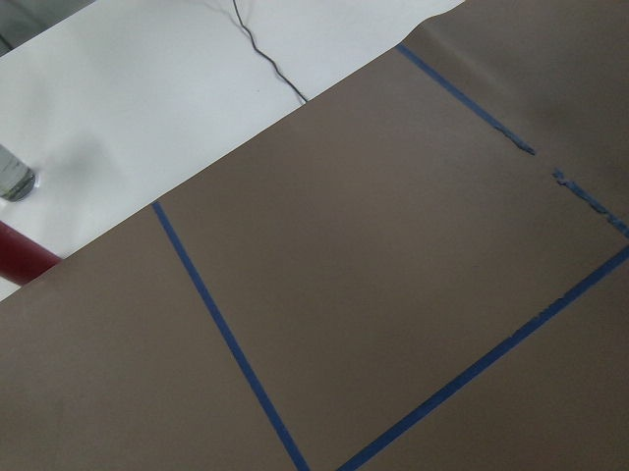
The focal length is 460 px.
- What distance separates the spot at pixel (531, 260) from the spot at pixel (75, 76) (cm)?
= 91.8
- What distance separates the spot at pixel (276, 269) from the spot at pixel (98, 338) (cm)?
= 22.3
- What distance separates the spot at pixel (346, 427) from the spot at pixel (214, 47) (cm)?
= 74.5
